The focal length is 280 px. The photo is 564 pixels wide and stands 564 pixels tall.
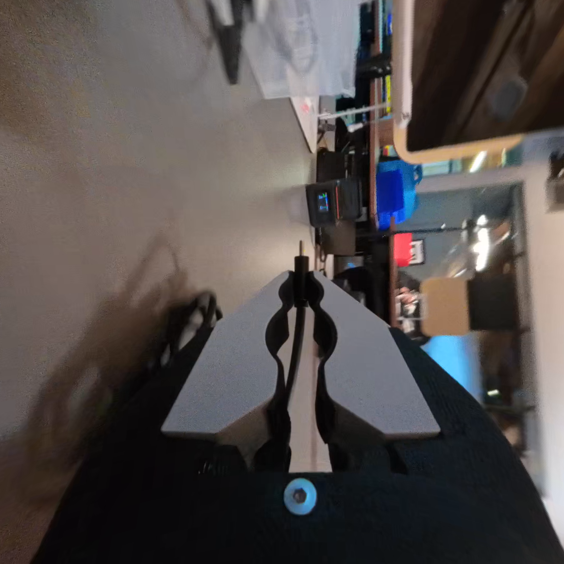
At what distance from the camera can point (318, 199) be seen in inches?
19.93

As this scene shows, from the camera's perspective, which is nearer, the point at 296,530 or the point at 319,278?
the point at 296,530

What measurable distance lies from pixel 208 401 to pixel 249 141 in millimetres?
303

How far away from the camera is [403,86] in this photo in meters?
0.44

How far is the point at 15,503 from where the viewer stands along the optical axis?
117 millimetres

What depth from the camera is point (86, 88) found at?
154 mm

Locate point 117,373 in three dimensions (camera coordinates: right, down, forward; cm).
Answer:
(-8.9, 5.1, 16.1)

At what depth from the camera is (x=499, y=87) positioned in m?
2.94

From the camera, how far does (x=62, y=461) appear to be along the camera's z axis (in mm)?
133

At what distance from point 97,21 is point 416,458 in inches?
9.15

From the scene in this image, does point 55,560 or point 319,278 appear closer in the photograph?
point 55,560

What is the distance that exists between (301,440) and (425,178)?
416.9cm

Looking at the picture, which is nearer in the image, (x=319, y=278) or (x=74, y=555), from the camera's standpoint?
(x=74, y=555)

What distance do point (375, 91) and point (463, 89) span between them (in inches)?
86.24

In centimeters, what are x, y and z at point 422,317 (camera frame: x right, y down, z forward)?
(83.8, 21.0, 160.7)

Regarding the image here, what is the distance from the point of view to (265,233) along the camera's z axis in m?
0.35

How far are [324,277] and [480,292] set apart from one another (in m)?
1.69

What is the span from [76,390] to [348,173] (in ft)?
2.25

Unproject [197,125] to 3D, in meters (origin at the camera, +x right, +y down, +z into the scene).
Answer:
(-0.063, -0.120, 0.233)

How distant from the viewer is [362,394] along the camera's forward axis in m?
0.07

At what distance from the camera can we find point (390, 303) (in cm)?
165.4
